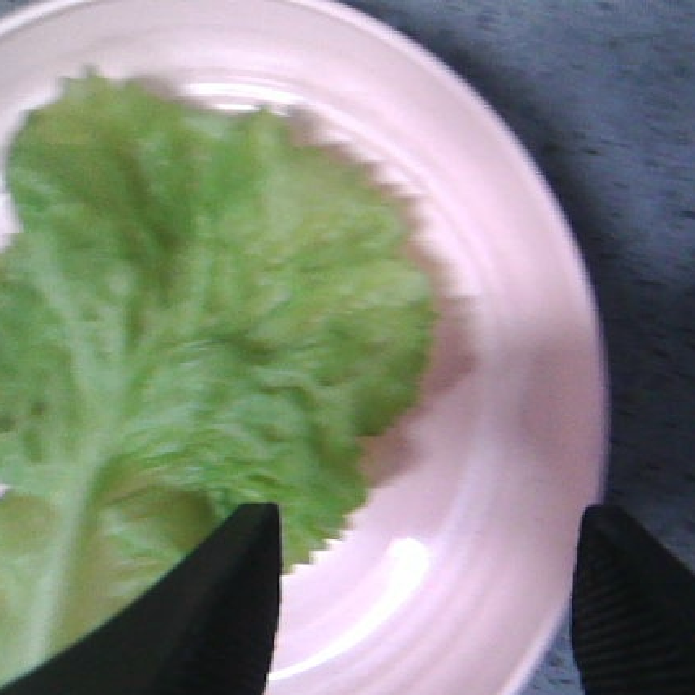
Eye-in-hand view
Looking at the lettuce leaf, you'd find the gripper off to the right in this shot.
Given the location of the lettuce leaf seen at (196,324), the move that brings the plate seen at (394,671) there in camera terms is 1.8in to the left, 3.3in up and 0.1in back.
